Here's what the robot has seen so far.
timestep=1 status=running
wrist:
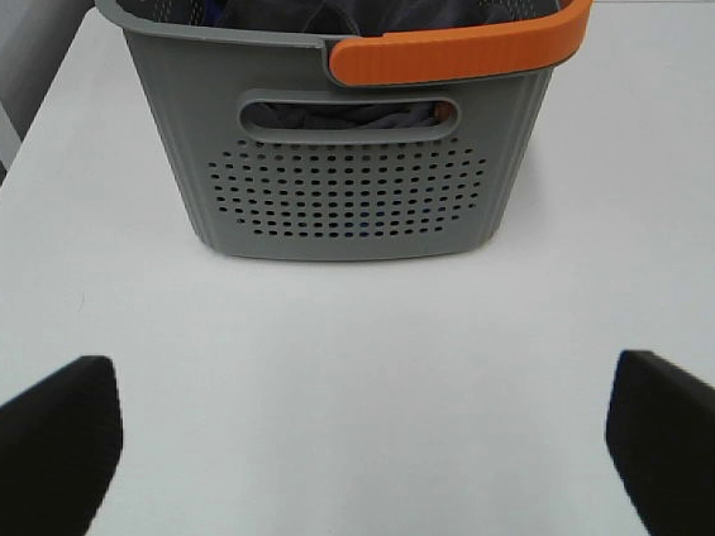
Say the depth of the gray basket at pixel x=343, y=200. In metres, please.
0.388 metres or so.
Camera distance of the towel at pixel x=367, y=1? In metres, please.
The depth is 0.555 metres.
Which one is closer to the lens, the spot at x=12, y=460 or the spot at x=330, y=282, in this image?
The spot at x=12, y=460, it seems.
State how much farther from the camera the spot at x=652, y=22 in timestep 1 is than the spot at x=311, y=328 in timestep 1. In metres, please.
0.244 metres.
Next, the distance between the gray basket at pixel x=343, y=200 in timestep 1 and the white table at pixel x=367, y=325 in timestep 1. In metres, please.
Straight line: 0.087 metres.
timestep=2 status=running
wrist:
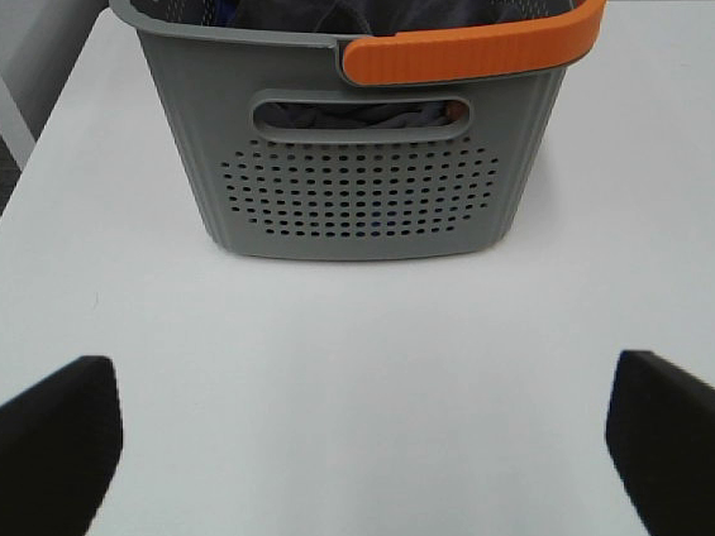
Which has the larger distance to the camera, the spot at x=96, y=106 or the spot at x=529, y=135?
The spot at x=96, y=106 is deeper.
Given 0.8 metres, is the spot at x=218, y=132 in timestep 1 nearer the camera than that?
yes
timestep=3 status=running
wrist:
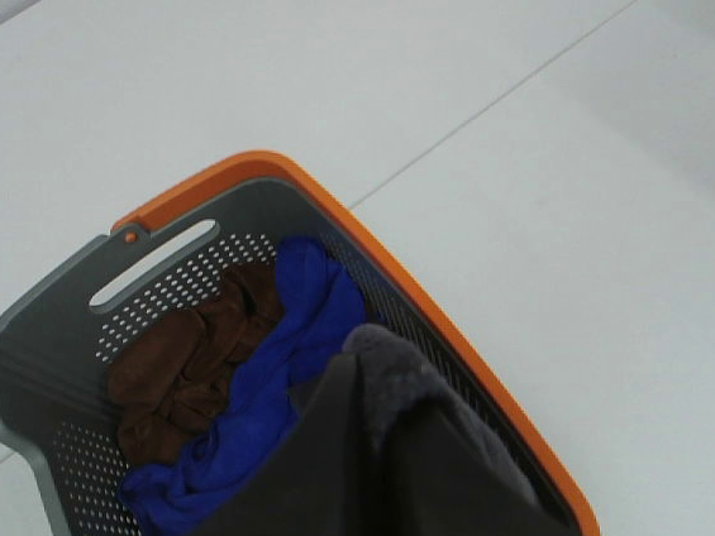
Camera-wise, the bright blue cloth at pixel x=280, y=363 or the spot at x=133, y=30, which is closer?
The bright blue cloth at pixel x=280, y=363 sits closer.
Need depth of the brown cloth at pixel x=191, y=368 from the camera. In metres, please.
Depth: 0.539 metres.
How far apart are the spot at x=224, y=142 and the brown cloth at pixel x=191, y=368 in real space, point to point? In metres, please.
Roughly 0.294 metres in a straight line.
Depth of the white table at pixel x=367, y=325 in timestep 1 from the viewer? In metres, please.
0.417 metres from the camera.
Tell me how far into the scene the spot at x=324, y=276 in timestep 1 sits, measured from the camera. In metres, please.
Roughly 0.441 metres from the viewpoint.
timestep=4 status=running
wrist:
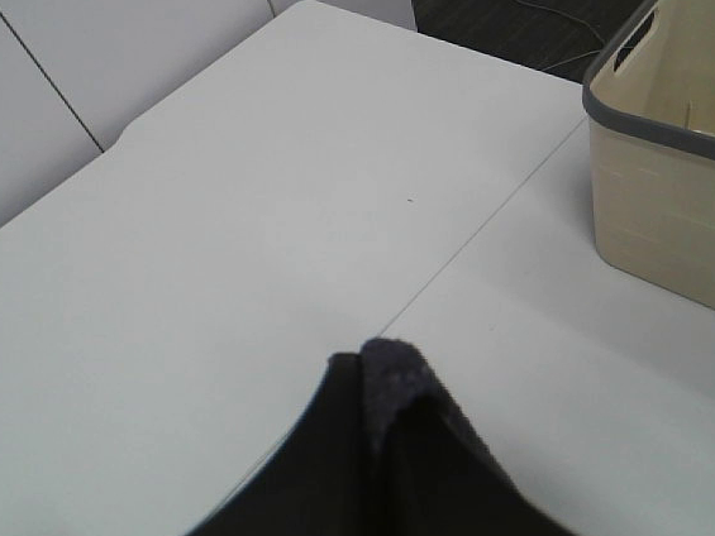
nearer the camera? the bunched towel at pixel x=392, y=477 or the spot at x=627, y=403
Pretty sure it's the bunched towel at pixel x=392, y=477.
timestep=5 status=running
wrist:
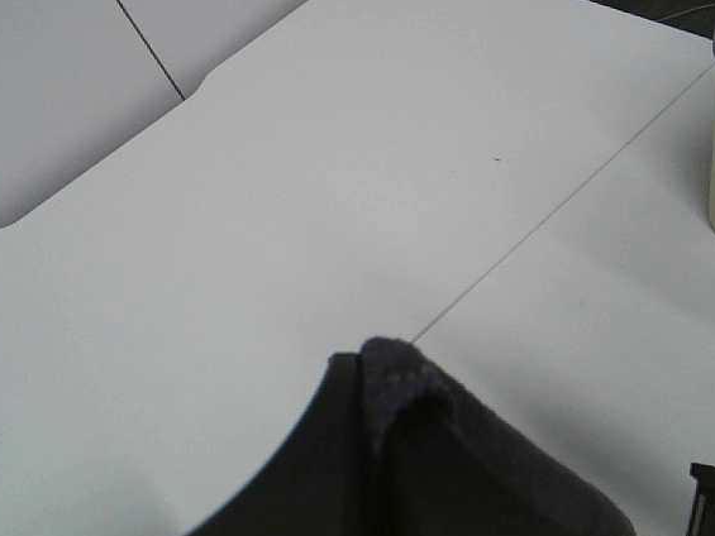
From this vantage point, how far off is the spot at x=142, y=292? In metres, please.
Estimated at 0.733 metres.
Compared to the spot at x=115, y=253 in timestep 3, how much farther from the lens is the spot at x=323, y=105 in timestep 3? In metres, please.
The spot at x=323, y=105 in timestep 3 sits 0.242 metres further back.
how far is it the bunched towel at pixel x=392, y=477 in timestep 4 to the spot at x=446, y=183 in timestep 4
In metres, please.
I get 0.677 metres.
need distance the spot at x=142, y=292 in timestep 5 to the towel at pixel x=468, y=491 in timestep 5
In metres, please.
It's about 0.709 metres.
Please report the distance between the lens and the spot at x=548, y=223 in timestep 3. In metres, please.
Close to 0.605 metres.
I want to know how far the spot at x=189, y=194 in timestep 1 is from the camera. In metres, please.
Estimated at 0.400 metres.
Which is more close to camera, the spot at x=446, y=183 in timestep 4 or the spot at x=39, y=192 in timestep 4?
The spot at x=446, y=183 in timestep 4 is the nearer one.
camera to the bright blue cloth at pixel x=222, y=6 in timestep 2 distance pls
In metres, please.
The depth is 0.514 metres.
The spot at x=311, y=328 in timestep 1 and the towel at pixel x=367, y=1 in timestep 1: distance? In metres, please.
Close to 0.316 metres.
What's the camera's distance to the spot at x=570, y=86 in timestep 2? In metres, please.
0.581 metres or so.
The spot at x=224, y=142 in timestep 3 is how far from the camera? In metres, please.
Around 0.720 metres.
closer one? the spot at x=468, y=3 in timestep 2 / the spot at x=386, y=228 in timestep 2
That would be the spot at x=386, y=228 in timestep 2.
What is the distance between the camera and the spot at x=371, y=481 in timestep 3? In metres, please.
The spot at x=371, y=481 in timestep 3 sits about 0.098 metres away.
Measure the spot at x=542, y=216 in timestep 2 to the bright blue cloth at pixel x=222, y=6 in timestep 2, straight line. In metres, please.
Close to 0.313 metres.
